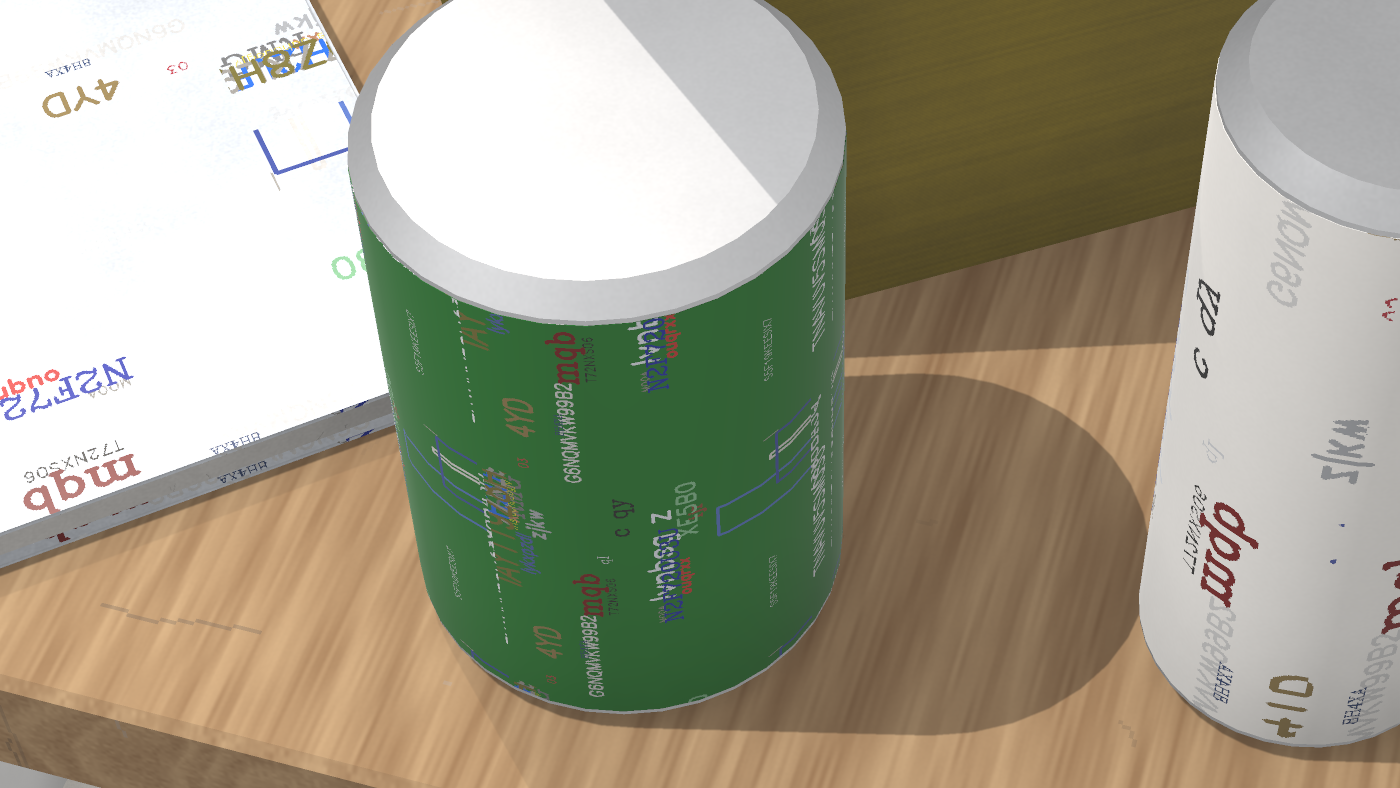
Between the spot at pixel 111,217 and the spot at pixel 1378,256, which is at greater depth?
the spot at pixel 111,217
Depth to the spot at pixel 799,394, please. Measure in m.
0.447 m
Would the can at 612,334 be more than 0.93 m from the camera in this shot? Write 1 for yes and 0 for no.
0
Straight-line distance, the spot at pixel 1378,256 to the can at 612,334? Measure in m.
0.106 m
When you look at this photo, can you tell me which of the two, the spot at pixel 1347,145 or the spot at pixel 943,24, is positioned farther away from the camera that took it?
the spot at pixel 943,24
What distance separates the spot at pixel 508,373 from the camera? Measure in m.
0.424 m
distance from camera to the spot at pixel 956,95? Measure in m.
0.518 m
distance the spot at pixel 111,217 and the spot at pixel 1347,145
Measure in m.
0.260 m
